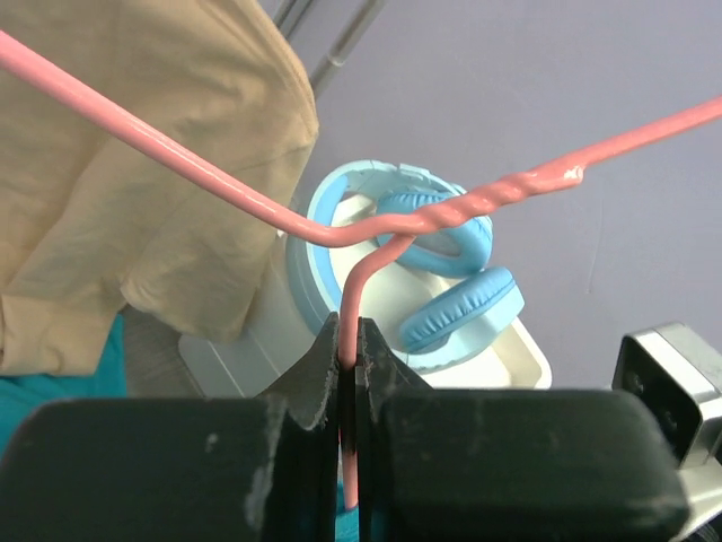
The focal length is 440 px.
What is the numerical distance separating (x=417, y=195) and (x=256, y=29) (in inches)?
7.95

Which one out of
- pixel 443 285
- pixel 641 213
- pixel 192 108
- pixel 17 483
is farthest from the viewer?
pixel 641 213

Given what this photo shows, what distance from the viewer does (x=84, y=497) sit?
1.16 inches

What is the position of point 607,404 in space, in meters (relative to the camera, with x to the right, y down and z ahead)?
(0.019, 0.010, 0.034)

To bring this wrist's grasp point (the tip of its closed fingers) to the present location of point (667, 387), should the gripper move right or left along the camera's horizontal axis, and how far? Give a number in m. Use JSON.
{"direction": "right", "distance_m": 0.114}

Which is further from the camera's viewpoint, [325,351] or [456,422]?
[325,351]

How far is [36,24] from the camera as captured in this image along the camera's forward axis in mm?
238

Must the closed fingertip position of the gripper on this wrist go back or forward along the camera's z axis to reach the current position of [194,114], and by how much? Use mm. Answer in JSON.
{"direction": "forward", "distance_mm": 106}

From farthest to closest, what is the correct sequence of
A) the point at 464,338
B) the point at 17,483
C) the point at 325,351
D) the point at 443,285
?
the point at 443,285 → the point at 464,338 → the point at 325,351 → the point at 17,483

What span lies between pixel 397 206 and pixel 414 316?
0.331 feet

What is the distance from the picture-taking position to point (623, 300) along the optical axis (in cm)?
53.9

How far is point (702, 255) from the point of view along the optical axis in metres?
0.480

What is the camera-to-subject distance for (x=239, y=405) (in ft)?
0.111

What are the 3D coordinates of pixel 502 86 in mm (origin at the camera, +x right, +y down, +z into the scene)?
(179, -238, 560)

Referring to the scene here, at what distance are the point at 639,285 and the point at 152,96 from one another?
539mm

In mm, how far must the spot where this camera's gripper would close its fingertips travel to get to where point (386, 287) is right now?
273

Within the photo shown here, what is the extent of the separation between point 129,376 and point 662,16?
2.205 ft

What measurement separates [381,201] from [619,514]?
1.254 feet

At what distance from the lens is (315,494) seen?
0.058m

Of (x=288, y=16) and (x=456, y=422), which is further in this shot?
(x=288, y=16)

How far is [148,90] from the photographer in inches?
10.14

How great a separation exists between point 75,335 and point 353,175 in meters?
0.304

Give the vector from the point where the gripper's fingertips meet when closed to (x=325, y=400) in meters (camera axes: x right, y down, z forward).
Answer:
(-0.003, 0.005, -0.069)

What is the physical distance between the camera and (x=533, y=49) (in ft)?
1.733

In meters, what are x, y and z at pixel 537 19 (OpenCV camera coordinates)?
(0.207, -0.300, 0.518)

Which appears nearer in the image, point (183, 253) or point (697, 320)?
point (183, 253)

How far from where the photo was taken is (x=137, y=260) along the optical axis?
355 mm
